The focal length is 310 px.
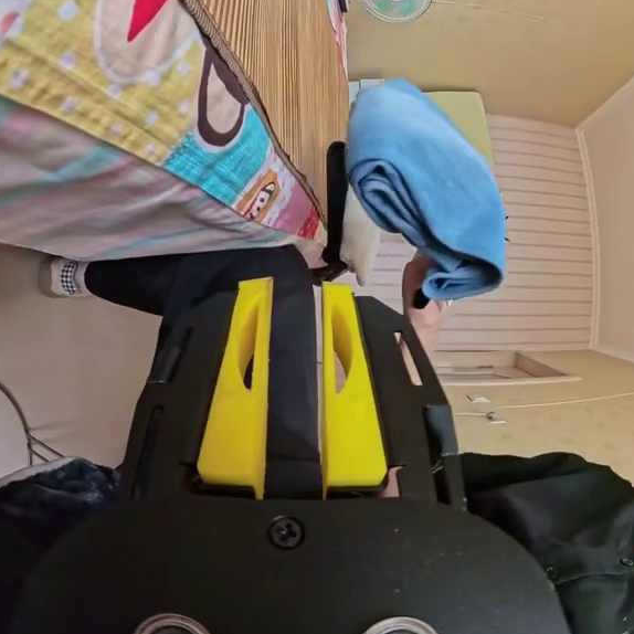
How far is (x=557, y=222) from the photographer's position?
364.2 centimetres

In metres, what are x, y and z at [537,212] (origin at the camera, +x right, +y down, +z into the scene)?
(3.189, -1.422, 3.667)

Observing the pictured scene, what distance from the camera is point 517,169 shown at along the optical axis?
359.8cm

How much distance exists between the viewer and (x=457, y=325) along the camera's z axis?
164.04 inches

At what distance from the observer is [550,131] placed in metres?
3.39

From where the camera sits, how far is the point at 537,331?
3949mm

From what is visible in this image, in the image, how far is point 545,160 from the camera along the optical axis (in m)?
3.50

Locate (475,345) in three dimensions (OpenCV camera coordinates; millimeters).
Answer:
(2282, 431, 4171)

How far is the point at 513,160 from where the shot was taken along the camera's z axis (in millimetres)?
3585

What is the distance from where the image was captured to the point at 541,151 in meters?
3.48

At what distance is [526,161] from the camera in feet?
11.66
